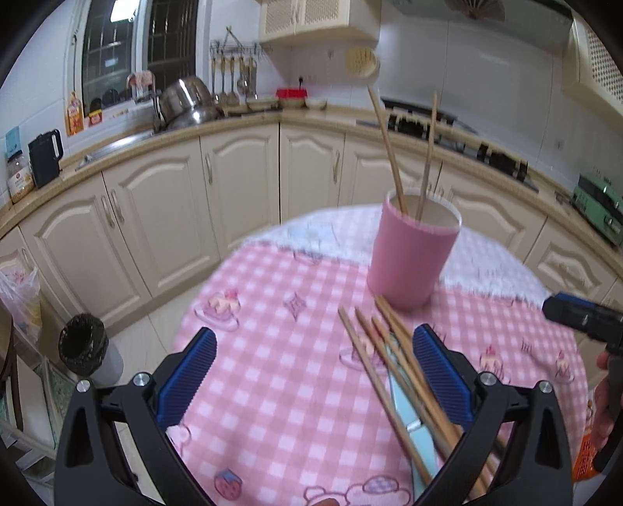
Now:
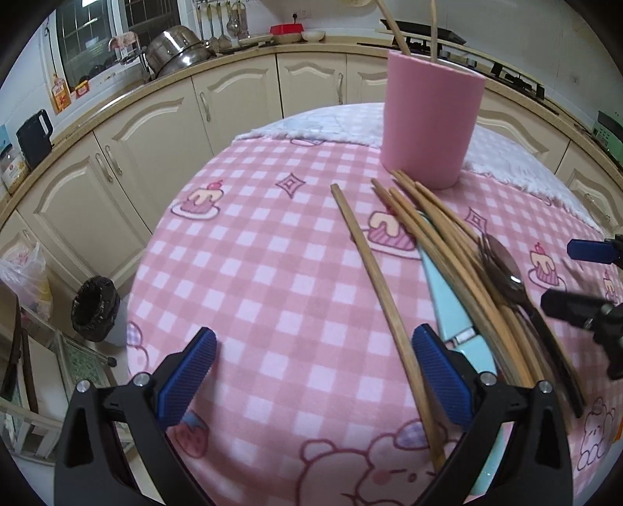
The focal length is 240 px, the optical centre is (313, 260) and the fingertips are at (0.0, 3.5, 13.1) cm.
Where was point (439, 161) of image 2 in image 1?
[413, 290]
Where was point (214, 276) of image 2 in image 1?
[241, 380]
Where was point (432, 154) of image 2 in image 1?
[407, 288]
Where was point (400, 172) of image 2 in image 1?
[381, 299]
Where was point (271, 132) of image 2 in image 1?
[277, 241]
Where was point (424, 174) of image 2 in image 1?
[400, 299]
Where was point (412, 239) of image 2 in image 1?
[383, 359]
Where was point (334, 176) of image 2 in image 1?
[330, 297]
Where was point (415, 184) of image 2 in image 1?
[391, 313]
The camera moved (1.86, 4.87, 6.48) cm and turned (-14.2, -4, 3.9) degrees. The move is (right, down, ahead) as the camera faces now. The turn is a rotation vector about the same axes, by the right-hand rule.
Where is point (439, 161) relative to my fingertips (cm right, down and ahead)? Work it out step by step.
Same point in image 1: (413, 290)
Lens distortion: too large to triangulate
Estimated depth ≈ 16.5 cm
Right of the camera ≈ 10.2 cm
Down from the camera ≈ -8.1 cm
From the fingertips = (right, down, depth) − fingertips = (10.2, -8.1, 16.5) − (0.0, 3.5, 13.1) = (10.2, -11.6, 3.4) cm
Is that point where the fingertips would close? no
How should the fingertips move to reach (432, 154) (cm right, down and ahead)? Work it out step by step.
Same point in image 1: (407, 288)
Lens distortion: too large to triangulate
Estimated depth ≈ 16.2 cm
Right of the camera ≈ 9.5 cm
Down from the camera ≈ -8.5 cm
From the fingertips = (right, down, depth) − fingertips = (9.5, -8.5, 16.2) − (0.0, 3.5, 13.1) = (9.5, -12.0, 3.1) cm
Is that point where the fingertips would close? no
